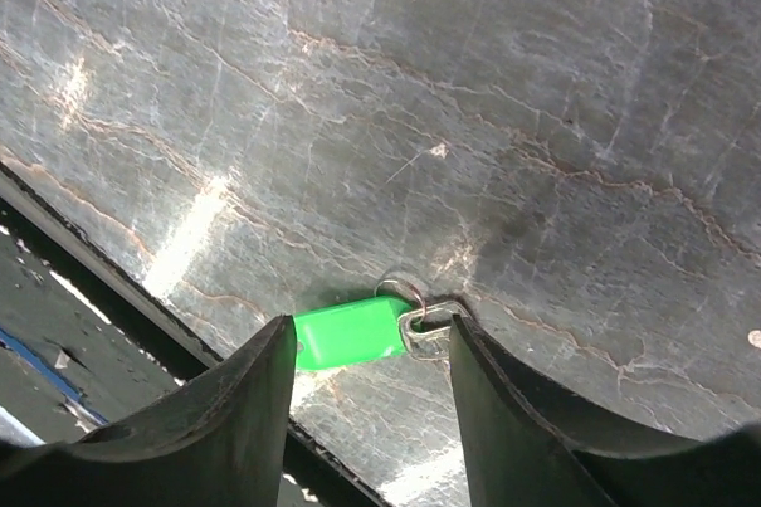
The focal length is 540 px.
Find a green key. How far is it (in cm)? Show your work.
Pixel: (349, 332)
Opposite edges: (347, 303), (358, 363)
Size in the image = √((358 - 347)² + (363 - 303)²) = 61 px
Physical size ≈ 2.1 cm
Distance = focal length × physical size / size in the image = 540 × 2.1 / 61 = 18.6 cm
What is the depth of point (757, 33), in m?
0.11
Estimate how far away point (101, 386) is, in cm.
24.8
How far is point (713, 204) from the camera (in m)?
0.13
